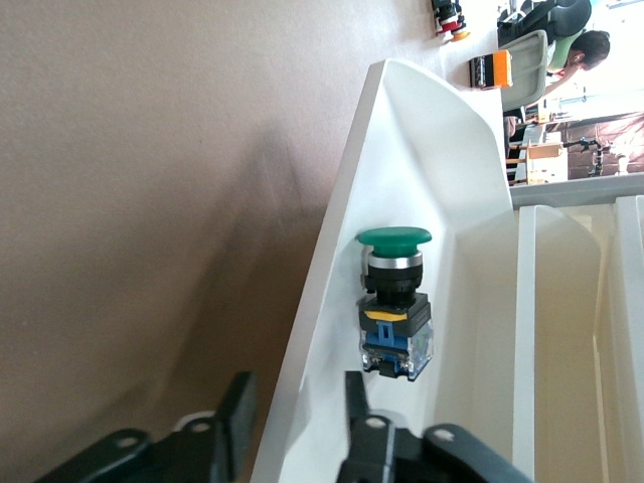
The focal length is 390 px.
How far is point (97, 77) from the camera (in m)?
0.170
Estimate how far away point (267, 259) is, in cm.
26.5
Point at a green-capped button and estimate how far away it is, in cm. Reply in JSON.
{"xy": [394, 242], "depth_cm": 19.3}
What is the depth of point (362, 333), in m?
0.205
